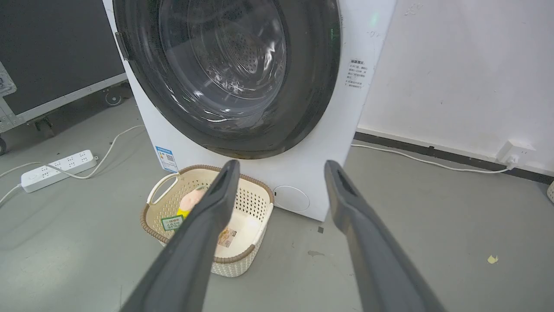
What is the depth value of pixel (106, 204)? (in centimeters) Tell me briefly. The picture puts pixel (106, 204) at a depth of 70.0 cm.
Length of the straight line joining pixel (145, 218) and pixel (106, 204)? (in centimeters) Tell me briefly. The estimated distance from pixel (106, 204) to pixel (145, 218) is 33.3 cm.
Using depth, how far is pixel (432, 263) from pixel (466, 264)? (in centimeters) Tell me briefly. The 3D distance between pixel (432, 263) and pixel (466, 264) comes to 10.5 cm.
